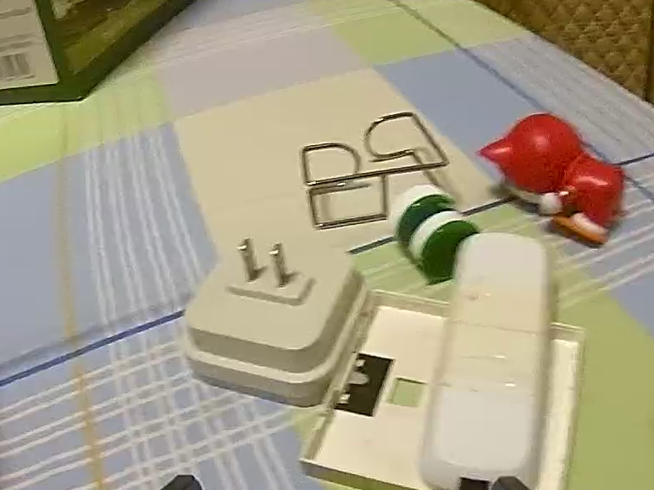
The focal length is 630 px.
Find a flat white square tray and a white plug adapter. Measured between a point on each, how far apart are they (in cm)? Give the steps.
Flat white square tray: at (560, 414), depth ~ 22.0 cm
White plug adapter: at (274, 326), depth ~ 22.7 cm
Gap across the image ~ 10.9 cm
Depth gap = 22.7 - 22.0 = 0.7 cm
Straight-line distance = sqrt(gap across the image**2 + depth gap**2) = sqrt(10.9**2 + 0.7**2) = 10.9 cm
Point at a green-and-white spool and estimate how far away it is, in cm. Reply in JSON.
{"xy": [434, 230], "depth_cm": 26.0}
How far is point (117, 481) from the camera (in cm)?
21.7
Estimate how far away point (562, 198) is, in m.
0.28
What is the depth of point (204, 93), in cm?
41.2
